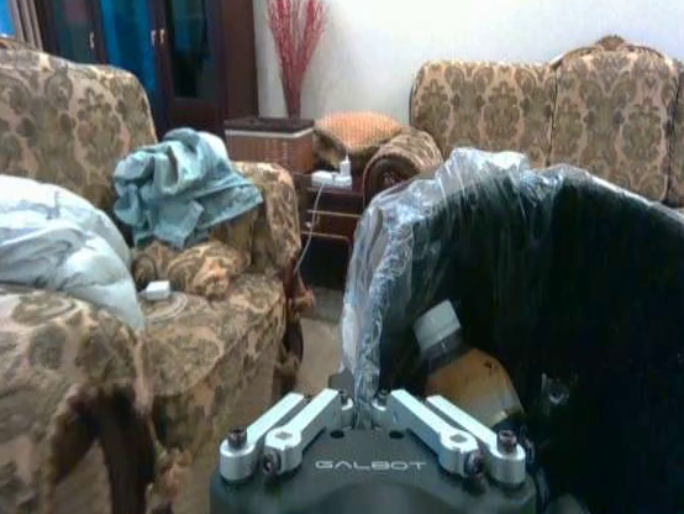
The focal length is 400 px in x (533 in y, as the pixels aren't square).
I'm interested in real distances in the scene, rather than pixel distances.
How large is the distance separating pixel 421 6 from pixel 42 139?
81.51 inches

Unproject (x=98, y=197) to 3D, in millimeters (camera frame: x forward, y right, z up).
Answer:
(1370, -844, 156)

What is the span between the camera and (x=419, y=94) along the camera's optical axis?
2.279m

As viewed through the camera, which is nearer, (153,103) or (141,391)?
(141,391)

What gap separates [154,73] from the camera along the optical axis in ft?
8.616

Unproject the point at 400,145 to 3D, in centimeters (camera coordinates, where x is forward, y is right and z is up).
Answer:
(195.1, 28.6, 40.8)

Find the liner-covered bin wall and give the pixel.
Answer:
(394, 248)

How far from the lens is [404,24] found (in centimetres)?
250.0

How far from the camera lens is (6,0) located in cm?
275.8

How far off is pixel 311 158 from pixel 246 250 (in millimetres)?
1014

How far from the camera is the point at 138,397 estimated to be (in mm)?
764

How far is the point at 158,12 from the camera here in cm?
250.6

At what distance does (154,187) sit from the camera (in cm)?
129.5

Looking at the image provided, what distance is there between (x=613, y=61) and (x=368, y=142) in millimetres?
1276

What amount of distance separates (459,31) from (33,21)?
2969 millimetres

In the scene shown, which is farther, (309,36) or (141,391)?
(309,36)

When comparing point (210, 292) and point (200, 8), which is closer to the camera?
point (210, 292)

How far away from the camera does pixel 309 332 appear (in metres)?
1.925

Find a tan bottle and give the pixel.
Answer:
[472,383]
